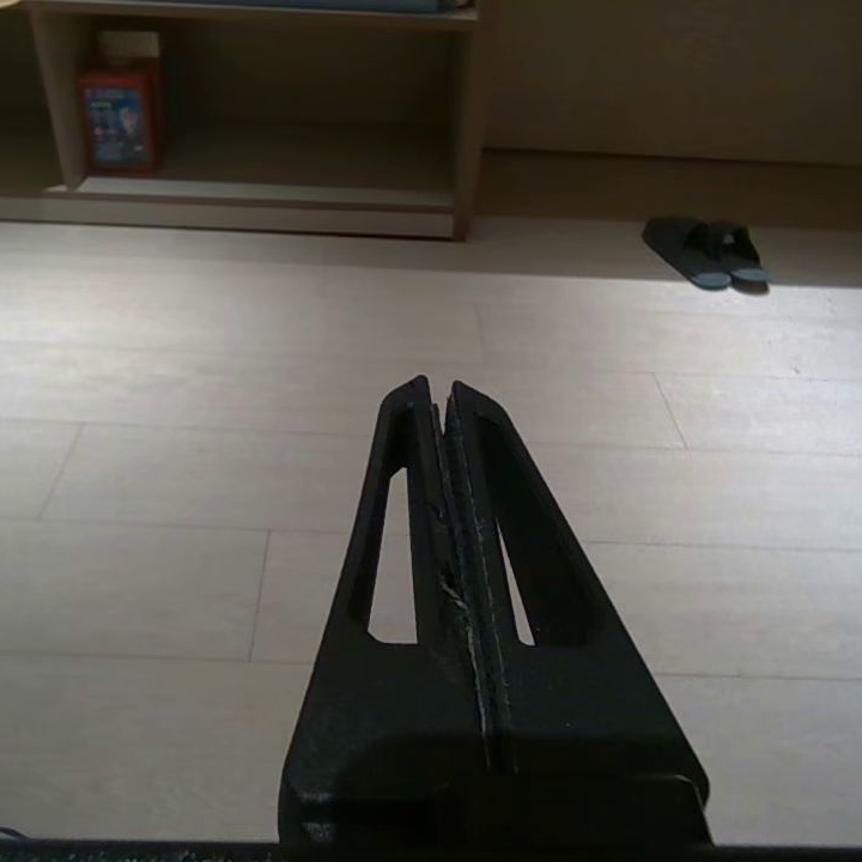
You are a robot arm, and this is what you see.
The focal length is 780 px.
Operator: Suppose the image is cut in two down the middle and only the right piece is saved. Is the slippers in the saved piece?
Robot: yes
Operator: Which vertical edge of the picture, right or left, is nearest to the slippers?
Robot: right
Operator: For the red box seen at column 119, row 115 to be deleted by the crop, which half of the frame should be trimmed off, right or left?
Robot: left
